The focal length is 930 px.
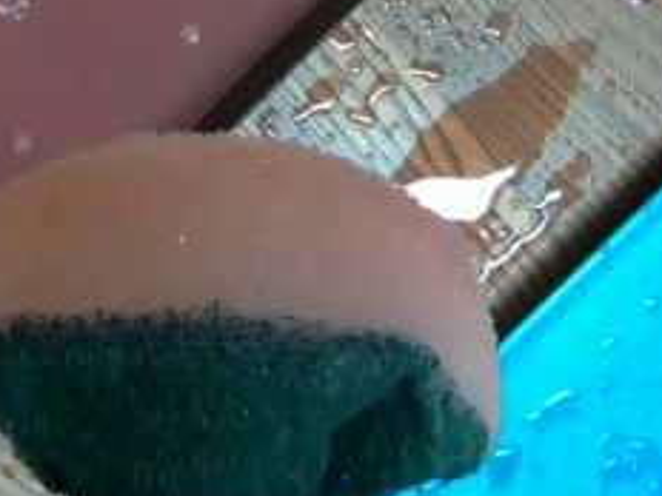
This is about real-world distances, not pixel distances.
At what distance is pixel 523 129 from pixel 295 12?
3.60 inches

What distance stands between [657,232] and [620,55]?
64 mm

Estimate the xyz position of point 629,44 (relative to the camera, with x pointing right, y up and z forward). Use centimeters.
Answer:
(10.3, 7.2, 33.7)

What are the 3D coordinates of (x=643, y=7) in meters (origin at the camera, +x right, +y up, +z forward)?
(0.108, 0.085, 0.336)

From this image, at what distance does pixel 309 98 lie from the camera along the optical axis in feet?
1.04

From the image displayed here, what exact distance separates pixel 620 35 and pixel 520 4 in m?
0.04

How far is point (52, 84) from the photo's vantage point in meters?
0.29

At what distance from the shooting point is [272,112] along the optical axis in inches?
12.37

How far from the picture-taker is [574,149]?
34.0 cm

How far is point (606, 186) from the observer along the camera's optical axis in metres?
0.34

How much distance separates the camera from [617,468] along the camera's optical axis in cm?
36.1

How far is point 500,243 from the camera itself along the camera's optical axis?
34.0 cm

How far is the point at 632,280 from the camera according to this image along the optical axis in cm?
34.9

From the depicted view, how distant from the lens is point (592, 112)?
339mm

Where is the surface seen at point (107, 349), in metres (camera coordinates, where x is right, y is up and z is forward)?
(-0.017, -0.008, 0.068)
